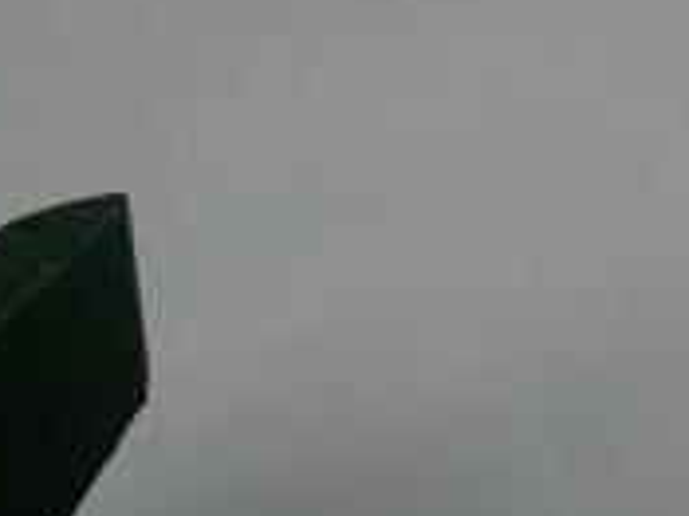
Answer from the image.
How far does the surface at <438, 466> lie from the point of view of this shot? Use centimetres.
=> 17 cm
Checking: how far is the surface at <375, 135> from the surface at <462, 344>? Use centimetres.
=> 7 cm
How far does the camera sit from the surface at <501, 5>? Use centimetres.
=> 26 cm
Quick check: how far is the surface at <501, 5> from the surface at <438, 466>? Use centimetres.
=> 15 cm
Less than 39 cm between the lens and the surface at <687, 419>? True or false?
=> true
